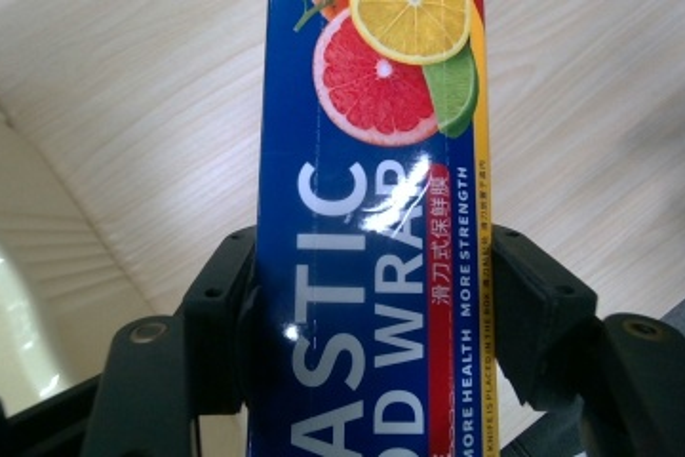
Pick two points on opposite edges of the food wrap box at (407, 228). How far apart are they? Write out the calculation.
True size ≈ 5.1 cm
Endpoints: (257, 228), (489, 228)
Apparent size = 489 - 257 = 232 px
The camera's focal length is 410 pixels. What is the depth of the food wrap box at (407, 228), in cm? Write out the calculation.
Depth = focal length * true size / apparent size = 410 * 5.1 / 232 = 9.0 cm
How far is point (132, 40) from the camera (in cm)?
28.7
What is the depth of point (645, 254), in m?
0.347
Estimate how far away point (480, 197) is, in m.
0.091
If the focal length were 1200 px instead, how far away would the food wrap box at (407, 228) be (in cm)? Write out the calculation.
Depth = focal length * true size / apparent size = 1200 * 5.1 / 232 = 26.4 cm
